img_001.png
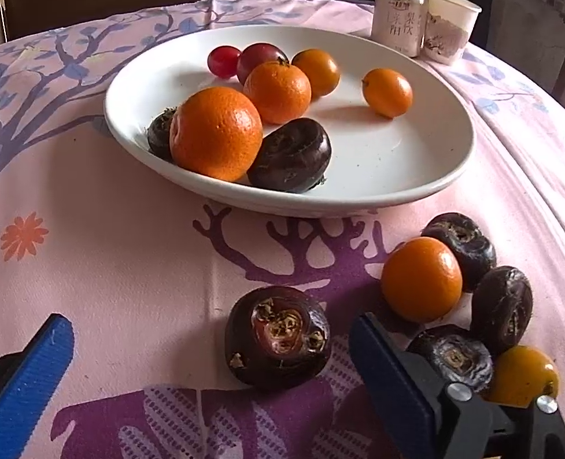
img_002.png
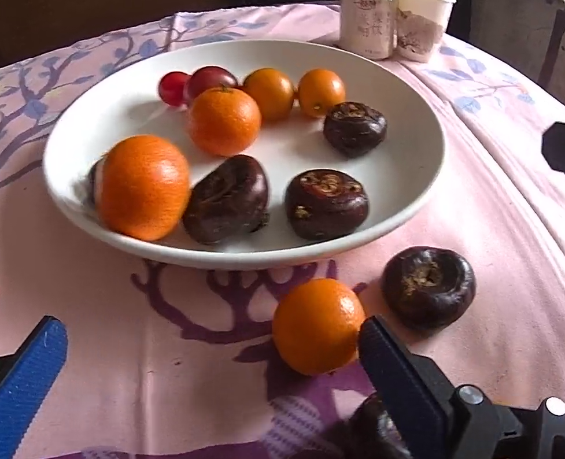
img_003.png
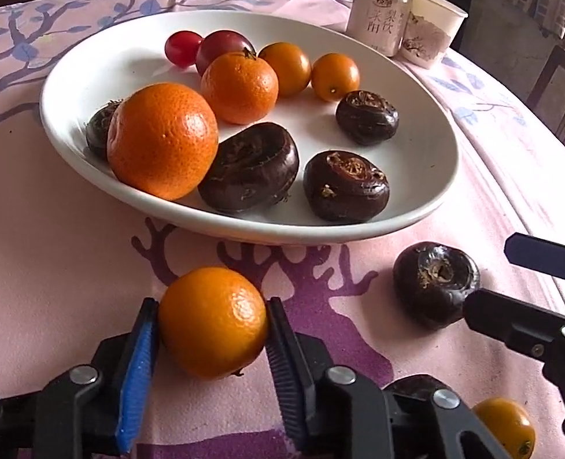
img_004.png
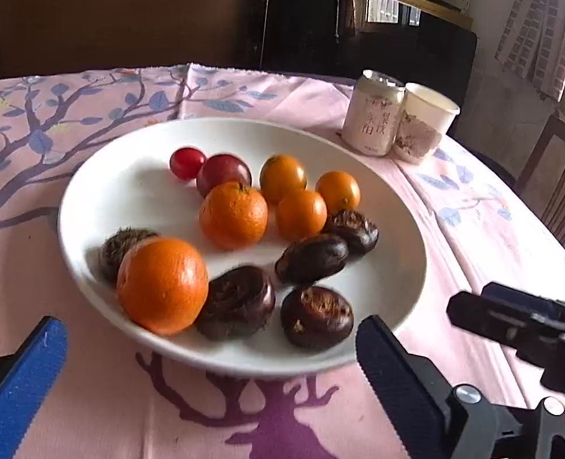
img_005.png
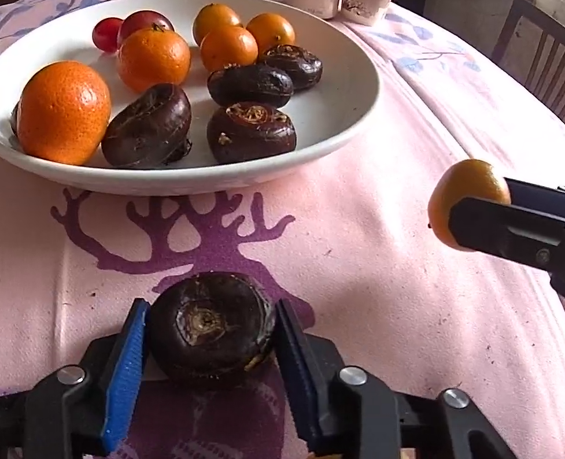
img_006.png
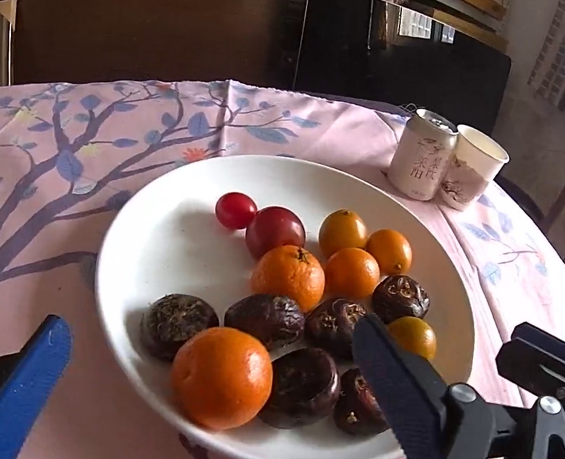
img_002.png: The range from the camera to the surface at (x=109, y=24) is 84 centimeters.
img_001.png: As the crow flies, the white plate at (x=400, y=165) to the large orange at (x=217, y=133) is 13 centimeters.
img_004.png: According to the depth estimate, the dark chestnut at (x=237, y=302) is 17 centimeters from the camera.
